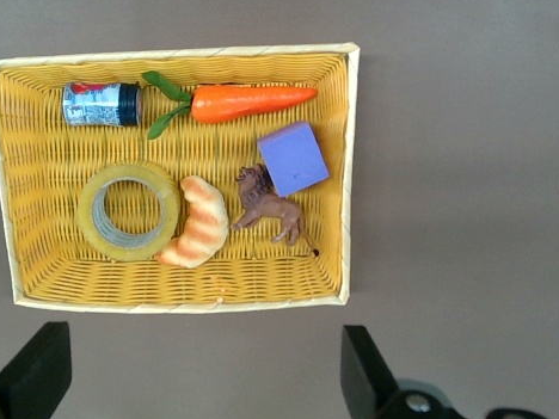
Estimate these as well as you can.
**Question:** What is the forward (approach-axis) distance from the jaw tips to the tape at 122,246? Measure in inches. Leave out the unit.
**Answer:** 14.0

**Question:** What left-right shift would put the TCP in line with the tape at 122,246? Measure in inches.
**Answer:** left 4.7

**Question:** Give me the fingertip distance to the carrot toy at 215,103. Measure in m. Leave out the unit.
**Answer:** 0.368

